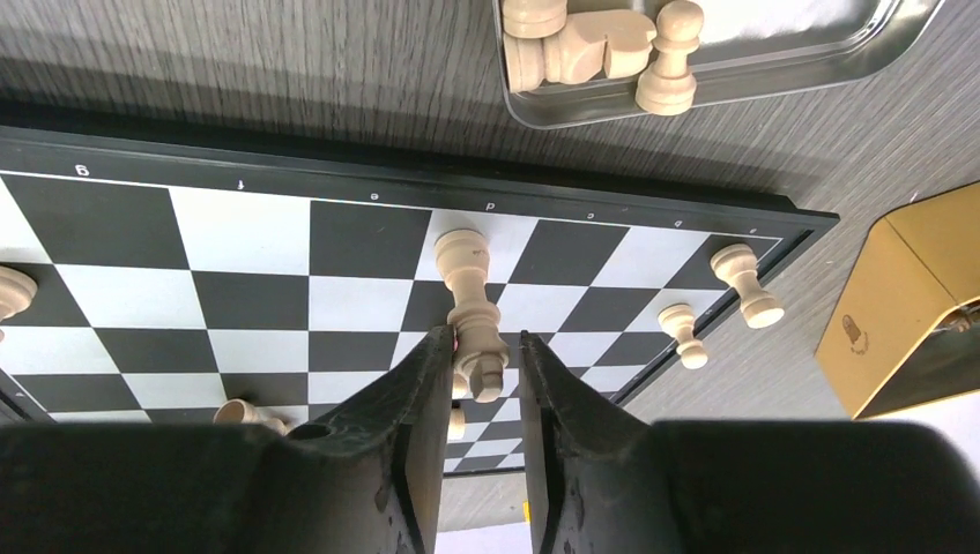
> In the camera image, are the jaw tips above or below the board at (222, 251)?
below
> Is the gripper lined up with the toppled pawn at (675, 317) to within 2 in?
no
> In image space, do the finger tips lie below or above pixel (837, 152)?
below
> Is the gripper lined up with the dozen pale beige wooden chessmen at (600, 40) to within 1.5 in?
no
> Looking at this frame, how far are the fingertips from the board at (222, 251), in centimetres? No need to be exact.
8 cm
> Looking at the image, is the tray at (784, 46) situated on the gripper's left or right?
right
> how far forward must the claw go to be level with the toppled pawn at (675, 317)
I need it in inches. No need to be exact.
2 in
